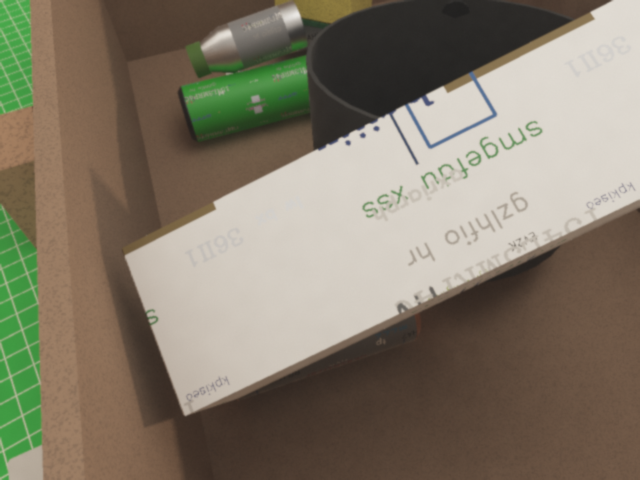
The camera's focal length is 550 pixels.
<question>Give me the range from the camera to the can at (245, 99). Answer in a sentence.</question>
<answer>I'd say 499 millimetres.</answer>
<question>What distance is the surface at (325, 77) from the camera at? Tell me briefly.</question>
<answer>Roughly 405 millimetres.</answer>
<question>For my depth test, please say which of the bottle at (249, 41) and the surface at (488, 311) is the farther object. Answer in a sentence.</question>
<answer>The bottle at (249, 41) sits farther back.</answer>
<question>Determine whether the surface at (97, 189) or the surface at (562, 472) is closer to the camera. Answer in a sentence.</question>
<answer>The nearer one is the surface at (97, 189).</answer>
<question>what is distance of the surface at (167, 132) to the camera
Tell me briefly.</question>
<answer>Looks like 542 millimetres.</answer>
